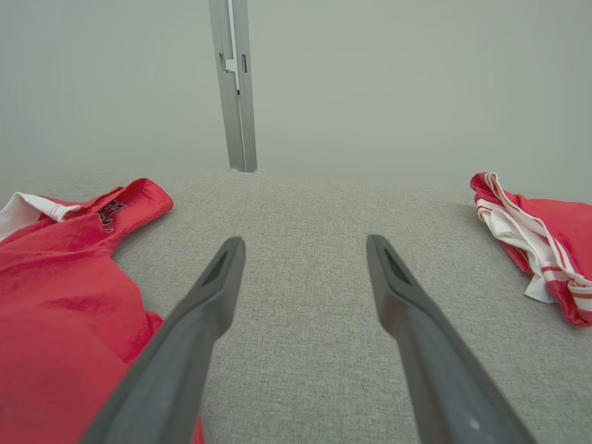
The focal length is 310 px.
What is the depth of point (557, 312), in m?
0.23
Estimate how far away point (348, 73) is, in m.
0.63
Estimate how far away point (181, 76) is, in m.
0.69
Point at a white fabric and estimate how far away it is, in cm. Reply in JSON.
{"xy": [26, 207], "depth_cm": 28.6}
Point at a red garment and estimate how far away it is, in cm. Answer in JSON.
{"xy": [26, 324], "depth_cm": 16.1}
